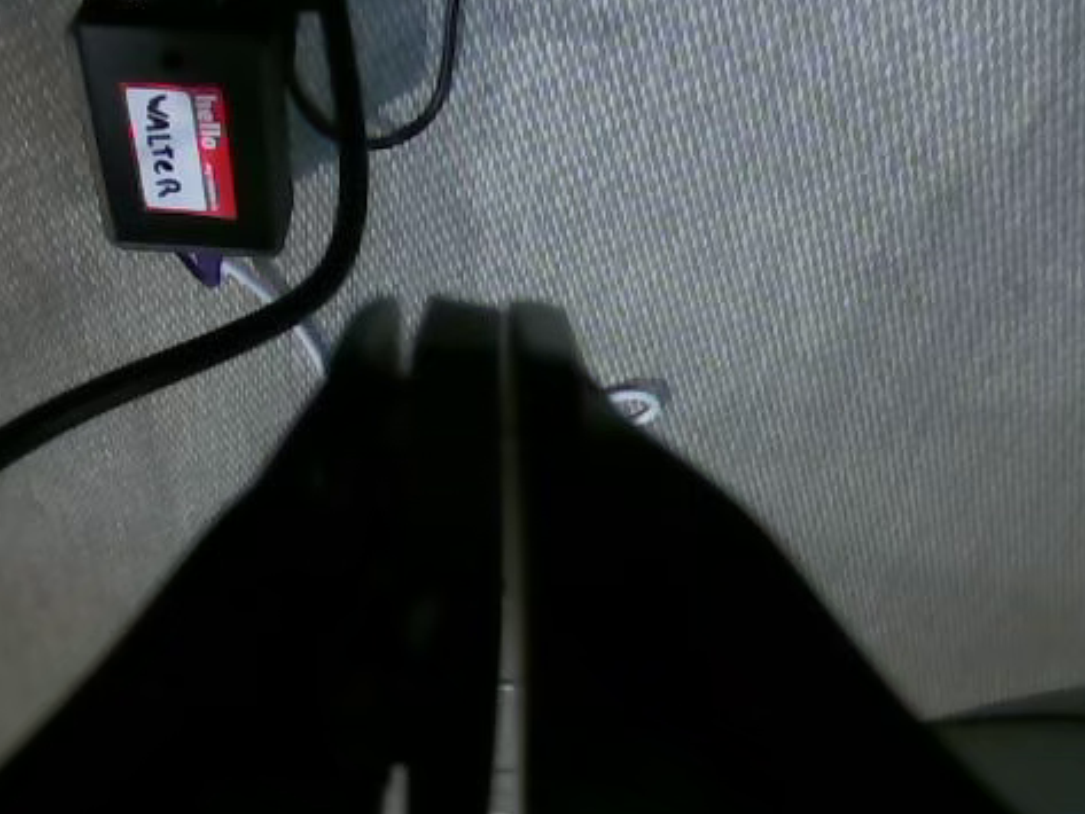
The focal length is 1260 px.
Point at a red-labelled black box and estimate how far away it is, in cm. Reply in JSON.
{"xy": [177, 152], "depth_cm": 62.9}
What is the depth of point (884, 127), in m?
0.708
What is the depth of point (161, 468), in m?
0.952
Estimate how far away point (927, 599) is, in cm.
103.1
